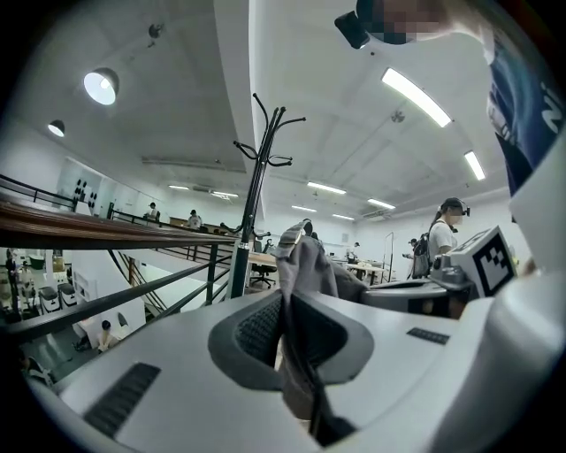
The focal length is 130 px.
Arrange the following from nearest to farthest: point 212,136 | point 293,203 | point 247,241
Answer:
point 247,241
point 212,136
point 293,203

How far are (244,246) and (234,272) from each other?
0.360 feet

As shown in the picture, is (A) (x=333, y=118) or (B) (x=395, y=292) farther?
(A) (x=333, y=118)

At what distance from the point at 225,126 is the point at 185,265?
364.4 centimetres

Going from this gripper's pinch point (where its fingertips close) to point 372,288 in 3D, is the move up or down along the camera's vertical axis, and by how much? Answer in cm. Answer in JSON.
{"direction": "down", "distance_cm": 3.0}

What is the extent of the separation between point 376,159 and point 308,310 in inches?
163.83

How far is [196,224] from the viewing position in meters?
3.71

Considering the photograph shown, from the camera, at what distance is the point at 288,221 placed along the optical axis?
526.3cm

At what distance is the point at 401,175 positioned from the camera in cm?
317.5

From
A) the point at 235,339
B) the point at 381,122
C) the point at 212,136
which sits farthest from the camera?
the point at 212,136

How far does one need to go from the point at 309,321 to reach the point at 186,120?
154.60 inches

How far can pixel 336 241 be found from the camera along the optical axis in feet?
17.52

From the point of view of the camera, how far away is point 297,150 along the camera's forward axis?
3.24m

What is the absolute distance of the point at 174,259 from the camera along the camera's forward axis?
3032mm

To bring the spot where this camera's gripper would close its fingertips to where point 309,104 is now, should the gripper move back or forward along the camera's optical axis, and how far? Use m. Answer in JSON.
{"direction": "forward", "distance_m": 1.836}

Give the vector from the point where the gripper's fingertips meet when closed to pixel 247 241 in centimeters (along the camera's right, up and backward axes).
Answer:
(-15.8, -0.8, -41.1)

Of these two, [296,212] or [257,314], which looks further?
[296,212]

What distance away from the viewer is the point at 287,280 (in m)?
0.11

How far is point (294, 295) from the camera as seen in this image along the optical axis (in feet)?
0.32

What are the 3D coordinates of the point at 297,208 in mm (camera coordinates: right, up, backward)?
(519, 705, -5336)

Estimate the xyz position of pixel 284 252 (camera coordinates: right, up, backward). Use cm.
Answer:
(0.0, -2.5, -12.3)

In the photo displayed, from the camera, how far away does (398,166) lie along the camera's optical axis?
290.6cm

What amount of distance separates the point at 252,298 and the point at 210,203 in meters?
5.87

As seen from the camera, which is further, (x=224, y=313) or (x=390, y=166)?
(x=390, y=166)

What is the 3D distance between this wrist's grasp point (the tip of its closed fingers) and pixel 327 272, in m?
0.04

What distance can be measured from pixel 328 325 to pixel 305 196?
5416 millimetres

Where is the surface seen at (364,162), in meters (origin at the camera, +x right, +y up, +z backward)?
(2.201, 1.749, -3.154)
